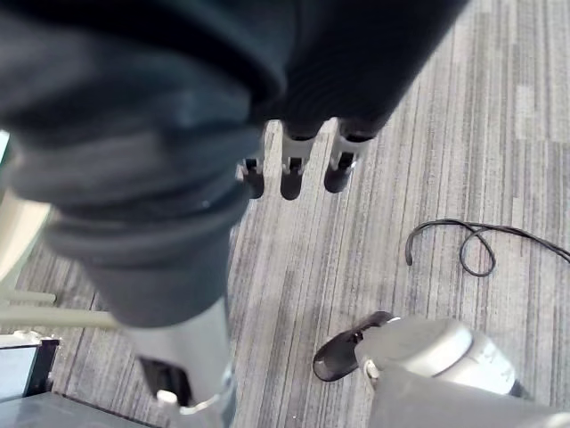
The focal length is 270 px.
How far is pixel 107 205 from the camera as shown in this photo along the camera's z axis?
0.05 metres

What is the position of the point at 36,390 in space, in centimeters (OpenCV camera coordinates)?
(-60.6, 40.8, 66.2)

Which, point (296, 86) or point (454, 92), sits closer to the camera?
point (296, 86)

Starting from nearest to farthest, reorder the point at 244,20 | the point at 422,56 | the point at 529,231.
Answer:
the point at 244,20 → the point at 422,56 → the point at 529,231

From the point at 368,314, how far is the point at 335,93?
574 millimetres

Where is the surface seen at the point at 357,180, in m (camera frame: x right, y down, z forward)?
(0.189, -0.110, 0.644)

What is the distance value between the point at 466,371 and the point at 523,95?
0.70 metres

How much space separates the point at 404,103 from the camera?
67.1 centimetres

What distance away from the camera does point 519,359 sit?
0.50 meters

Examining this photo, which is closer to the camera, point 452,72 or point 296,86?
point 296,86

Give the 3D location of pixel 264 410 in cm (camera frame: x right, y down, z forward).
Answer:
(-3.0, 38.1, 56.0)

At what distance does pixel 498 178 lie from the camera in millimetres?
584

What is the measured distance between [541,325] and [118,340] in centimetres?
91.3

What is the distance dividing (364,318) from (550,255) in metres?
0.39

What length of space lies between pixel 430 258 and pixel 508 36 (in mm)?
607

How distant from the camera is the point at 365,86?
0.07 meters

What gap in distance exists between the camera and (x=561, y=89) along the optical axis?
0.60 metres

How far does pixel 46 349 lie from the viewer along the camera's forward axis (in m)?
0.69

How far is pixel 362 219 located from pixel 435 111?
324 millimetres

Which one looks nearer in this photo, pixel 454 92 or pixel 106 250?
pixel 106 250

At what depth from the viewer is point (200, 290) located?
0.06 metres

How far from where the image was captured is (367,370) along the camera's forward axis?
32.0 centimetres

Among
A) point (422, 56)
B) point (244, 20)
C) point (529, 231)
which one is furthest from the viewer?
point (529, 231)
